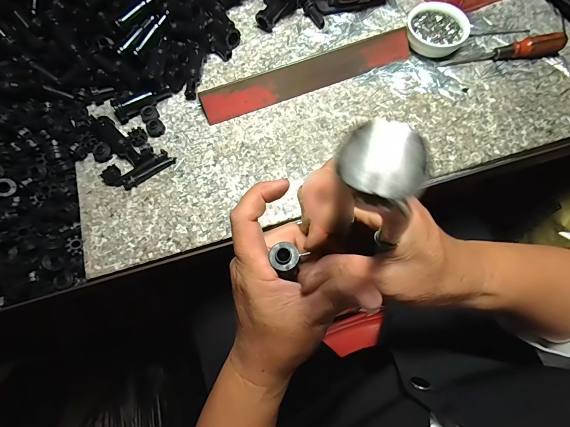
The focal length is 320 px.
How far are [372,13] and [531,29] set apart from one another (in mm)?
208

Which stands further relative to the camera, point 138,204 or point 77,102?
point 77,102

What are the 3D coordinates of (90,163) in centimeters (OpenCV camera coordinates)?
(-21.5, -5.6, 35.6)

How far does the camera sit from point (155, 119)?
14.19 inches

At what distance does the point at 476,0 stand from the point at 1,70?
1.924 feet

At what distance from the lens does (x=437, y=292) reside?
19.4cm

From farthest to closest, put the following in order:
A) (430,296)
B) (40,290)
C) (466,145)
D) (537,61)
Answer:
(537,61)
(466,145)
(40,290)
(430,296)

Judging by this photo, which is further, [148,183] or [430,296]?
[148,183]

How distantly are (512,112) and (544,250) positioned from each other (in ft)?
0.675

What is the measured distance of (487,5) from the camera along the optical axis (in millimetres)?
446

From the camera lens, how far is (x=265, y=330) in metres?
0.197

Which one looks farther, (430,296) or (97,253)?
(97,253)

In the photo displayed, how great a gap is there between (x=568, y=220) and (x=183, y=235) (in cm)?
64.4

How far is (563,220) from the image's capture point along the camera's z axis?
0.572m

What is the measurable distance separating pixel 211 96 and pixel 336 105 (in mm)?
144

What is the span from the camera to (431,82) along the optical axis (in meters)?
0.389

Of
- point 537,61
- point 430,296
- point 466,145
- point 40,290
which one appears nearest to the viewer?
point 430,296

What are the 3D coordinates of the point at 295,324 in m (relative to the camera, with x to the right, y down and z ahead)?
(0.007, 0.068, 0.198)

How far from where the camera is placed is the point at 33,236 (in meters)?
0.327

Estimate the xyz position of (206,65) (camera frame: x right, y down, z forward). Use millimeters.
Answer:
(-99, -186, 404)

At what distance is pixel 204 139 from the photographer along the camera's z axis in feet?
1.192

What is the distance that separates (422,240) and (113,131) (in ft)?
1.088

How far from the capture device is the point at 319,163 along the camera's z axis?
35.2 cm
